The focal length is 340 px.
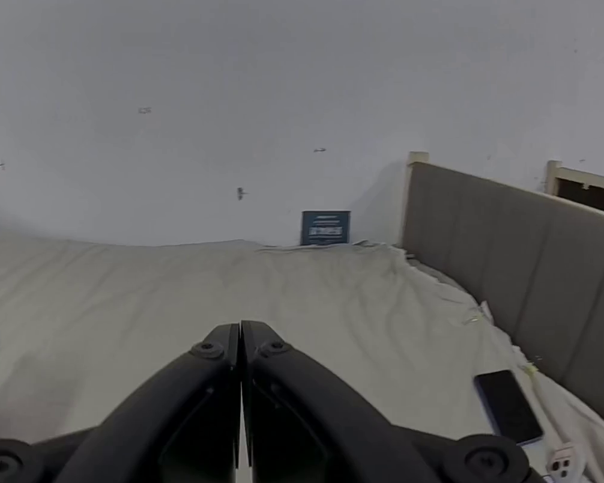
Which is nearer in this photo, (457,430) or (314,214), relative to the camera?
(457,430)

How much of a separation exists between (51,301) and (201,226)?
1.968 ft

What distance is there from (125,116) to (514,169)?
1592 mm

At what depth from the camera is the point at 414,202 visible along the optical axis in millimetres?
1097

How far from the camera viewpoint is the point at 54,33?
829mm

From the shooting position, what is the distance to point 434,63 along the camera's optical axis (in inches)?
43.85

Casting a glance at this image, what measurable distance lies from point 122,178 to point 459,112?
1.29m

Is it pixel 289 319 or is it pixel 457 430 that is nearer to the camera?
pixel 457 430

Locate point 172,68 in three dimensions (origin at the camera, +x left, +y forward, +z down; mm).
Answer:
(425, 969, -567)

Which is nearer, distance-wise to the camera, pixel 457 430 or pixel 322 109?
pixel 457 430

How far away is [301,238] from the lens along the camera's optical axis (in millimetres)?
1246

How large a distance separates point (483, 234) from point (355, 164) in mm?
571

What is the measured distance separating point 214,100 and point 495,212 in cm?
89.7

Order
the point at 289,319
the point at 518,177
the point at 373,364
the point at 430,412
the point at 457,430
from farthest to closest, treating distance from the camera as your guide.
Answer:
1. the point at 518,177
2. the point at 289,319
3. the point at 373,364
4. the point at 430,412
5. the point at 457,430

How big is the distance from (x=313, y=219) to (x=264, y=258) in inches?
10.49

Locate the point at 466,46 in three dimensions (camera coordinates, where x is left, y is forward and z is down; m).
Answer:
(-0.687, 1.110, -0.724)

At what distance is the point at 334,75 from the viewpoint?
1.07 m

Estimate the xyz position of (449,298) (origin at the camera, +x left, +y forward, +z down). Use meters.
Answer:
(-0.354, 0.777, 0.146)

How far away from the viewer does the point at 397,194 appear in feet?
4.13

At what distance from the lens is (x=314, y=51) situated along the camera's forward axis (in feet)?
3.39

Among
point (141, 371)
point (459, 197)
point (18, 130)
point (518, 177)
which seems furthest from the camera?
point (518, 177)

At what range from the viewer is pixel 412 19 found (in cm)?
104.4

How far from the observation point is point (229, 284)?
2.872 ft
